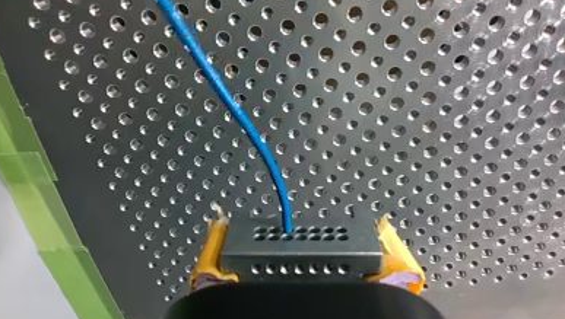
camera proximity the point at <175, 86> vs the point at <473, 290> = the point at <175, 86>
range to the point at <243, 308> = 7.8 cm
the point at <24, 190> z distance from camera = 33.9 cm
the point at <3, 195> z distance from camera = 34.6 cm
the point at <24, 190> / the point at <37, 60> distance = 10.9 cm
